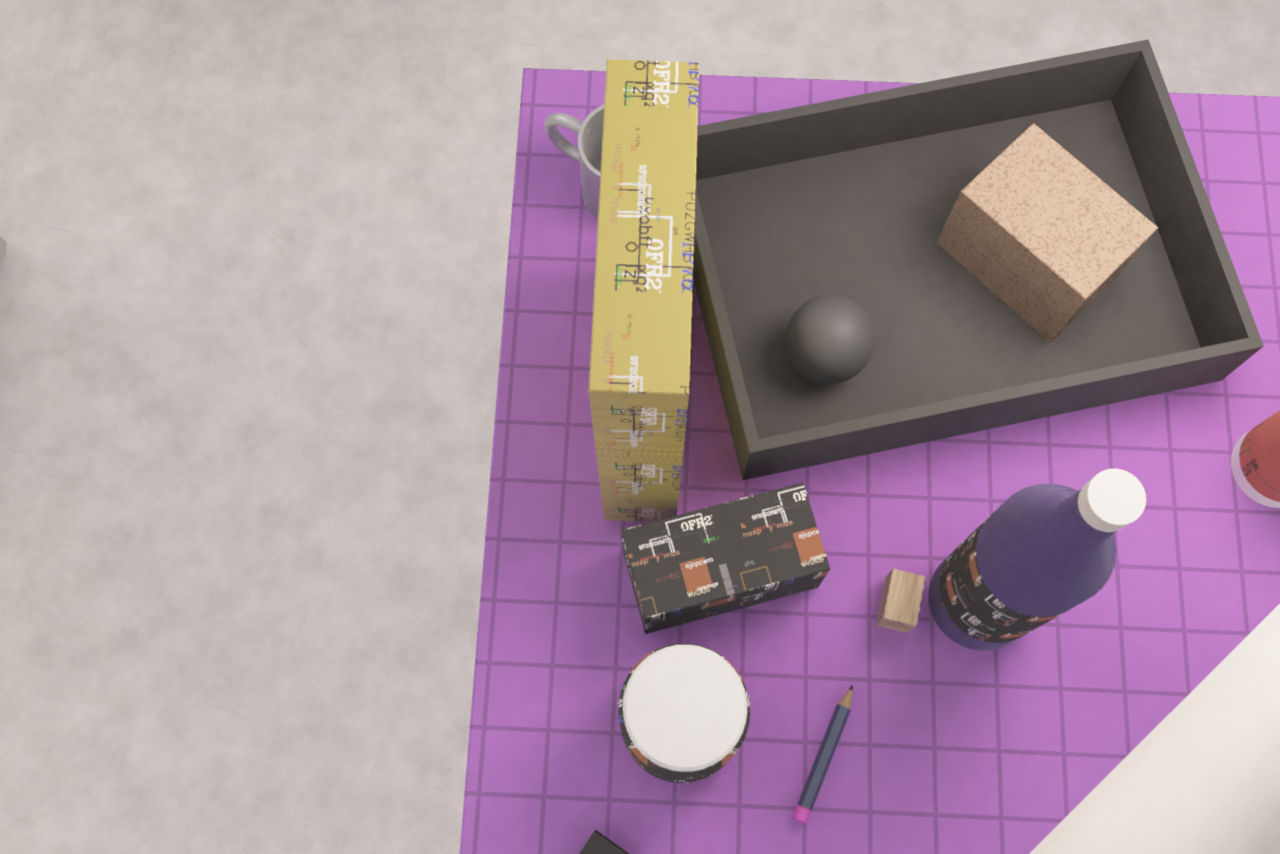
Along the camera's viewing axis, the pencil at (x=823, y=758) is 0.949m out.
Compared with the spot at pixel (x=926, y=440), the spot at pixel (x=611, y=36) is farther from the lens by 1.185m.
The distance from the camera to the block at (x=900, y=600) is 0.959m.
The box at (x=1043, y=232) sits 0.980m from the camera.
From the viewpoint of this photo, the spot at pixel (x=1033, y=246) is 0.977m away.
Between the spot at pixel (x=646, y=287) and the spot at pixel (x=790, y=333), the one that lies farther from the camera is the spot at pixel (x=790, y=333).
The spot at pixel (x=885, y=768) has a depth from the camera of 0.956m.
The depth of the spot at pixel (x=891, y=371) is 1.043m.
